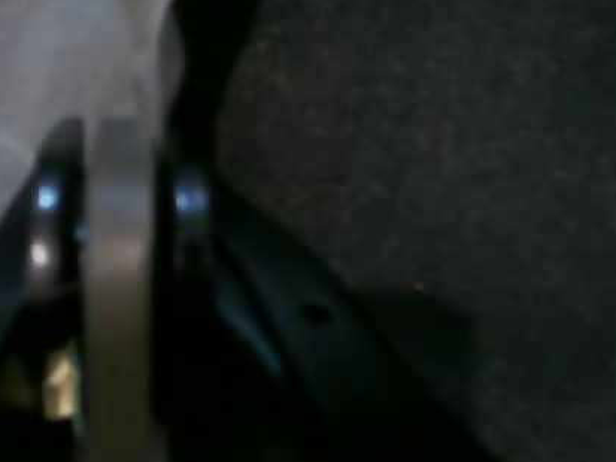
viewer distance to the spot at 294,97 (cm) ... 14.2
proximity winner the spot at 190,191 vs the spot at 404,160 ... spot at 190,191
sensor-to-spot at 494,198 distance (cm) ... 14.3
